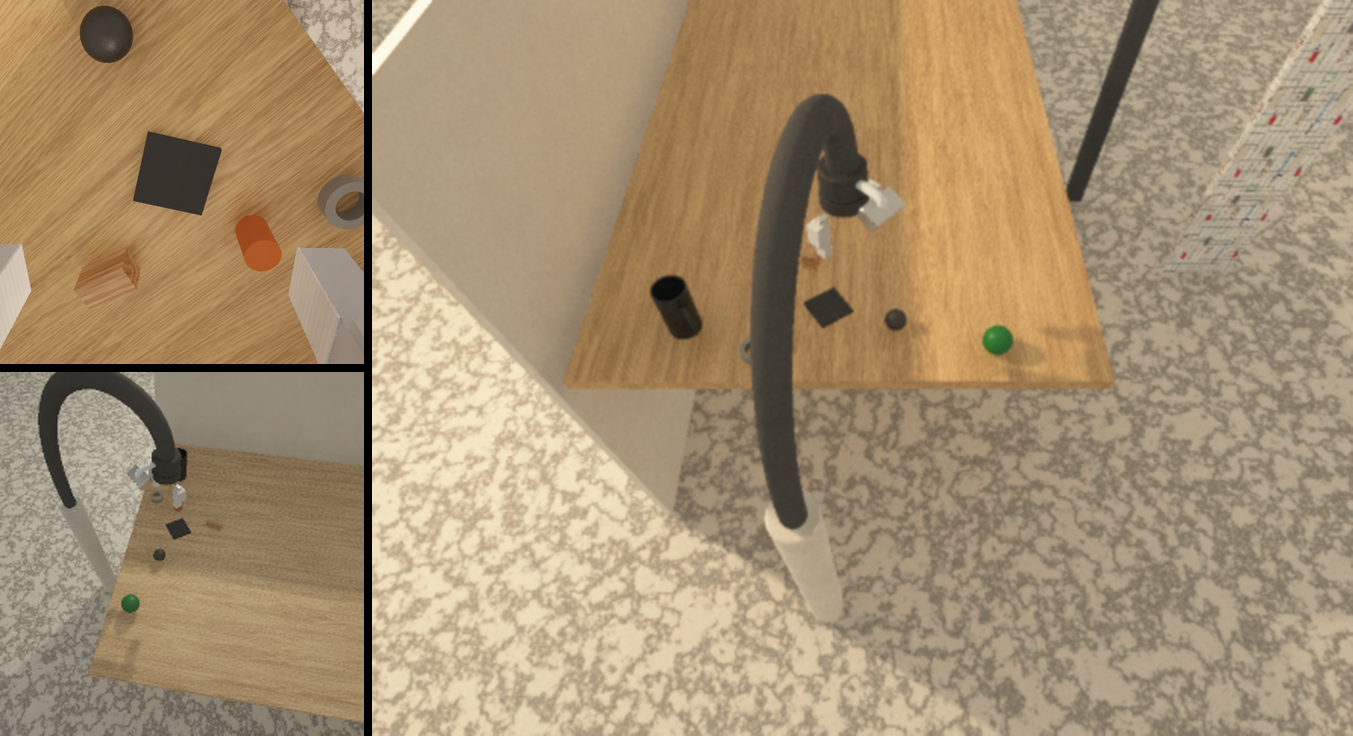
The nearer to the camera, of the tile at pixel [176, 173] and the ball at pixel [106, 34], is the ball.
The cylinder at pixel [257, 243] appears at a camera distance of 33 centimetres.
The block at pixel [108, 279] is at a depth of 35 centimetres.
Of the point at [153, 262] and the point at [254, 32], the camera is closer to the point at [254, 32].
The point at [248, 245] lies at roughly 33 centimetres from the camera.
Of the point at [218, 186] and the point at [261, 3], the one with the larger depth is the point at [218, 186].
